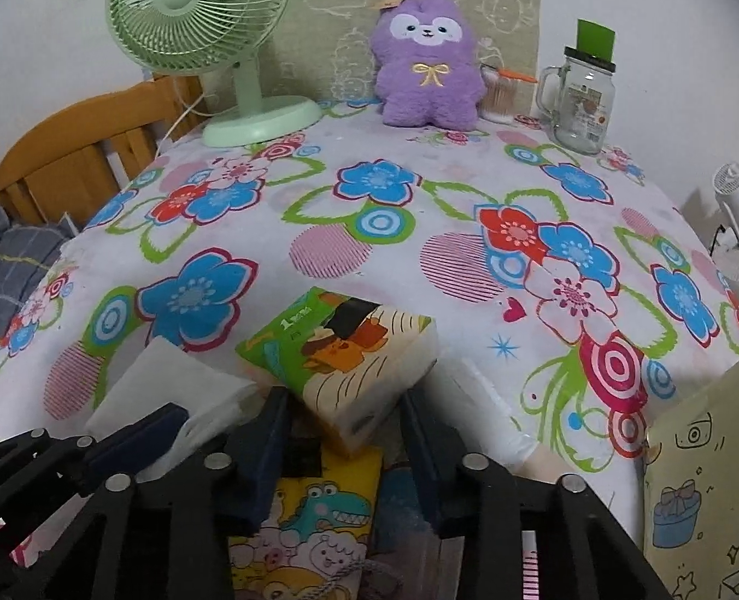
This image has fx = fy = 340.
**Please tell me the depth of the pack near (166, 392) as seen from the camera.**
roughly 13.1 centimeters

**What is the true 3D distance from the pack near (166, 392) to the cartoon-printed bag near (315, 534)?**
roughly 9.5 centimeters

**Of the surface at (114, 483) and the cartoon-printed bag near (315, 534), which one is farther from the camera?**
the cartoon-printed bag near (315, 534)

